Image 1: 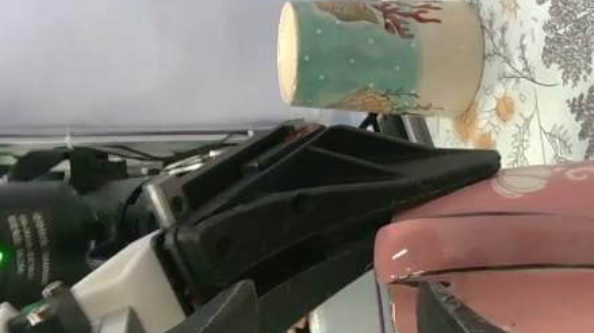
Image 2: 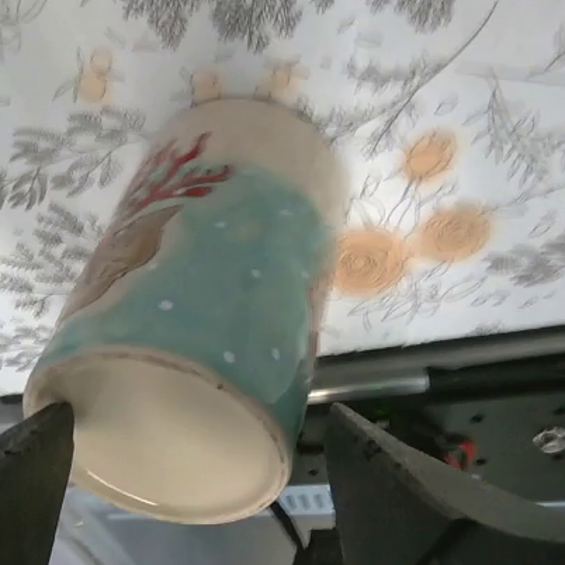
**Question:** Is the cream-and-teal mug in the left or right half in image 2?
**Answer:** left

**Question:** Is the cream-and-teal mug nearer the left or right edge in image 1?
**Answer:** right

